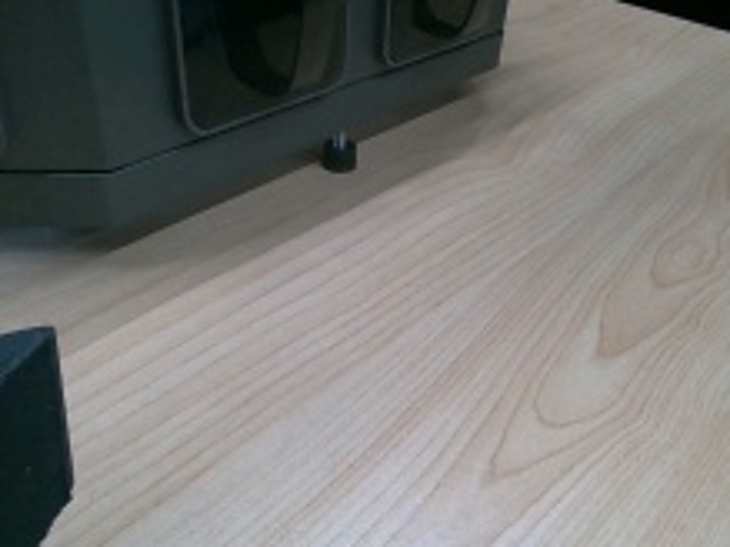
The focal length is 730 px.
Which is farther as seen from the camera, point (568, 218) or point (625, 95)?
point (625, 95)

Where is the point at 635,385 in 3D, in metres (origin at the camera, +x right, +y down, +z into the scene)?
(0.093, 0.039, 0.253)

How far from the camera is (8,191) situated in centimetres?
25.7

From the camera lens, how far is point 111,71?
0.241m

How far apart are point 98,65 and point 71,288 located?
0.082m

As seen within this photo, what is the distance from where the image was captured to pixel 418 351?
255 mm

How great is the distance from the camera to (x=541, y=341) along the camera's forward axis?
10.54 inches

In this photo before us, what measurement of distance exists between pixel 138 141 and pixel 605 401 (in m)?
0.187

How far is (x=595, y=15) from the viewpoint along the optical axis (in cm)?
68.9

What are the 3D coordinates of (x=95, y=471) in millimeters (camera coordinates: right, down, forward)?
(-75, 55, 195)

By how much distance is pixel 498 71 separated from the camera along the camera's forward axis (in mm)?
530

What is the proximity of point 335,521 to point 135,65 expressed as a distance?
6.49 inches

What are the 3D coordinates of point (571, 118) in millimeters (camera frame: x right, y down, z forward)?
(129, -97, 467)

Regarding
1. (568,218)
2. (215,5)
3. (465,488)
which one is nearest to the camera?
(465,488)

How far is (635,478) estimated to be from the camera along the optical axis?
21.7 centimetres

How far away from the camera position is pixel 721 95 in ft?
1.749

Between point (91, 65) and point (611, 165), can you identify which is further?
point (611, 165)

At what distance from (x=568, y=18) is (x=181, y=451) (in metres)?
0.589

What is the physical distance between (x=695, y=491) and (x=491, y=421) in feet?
0.204

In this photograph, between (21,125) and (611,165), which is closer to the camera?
(21,125)

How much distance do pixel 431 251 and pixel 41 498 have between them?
242 millimetres

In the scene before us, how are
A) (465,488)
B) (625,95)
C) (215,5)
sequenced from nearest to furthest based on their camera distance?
(465,488) < (215,5) < (625,95)

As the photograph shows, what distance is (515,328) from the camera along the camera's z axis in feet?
0.899
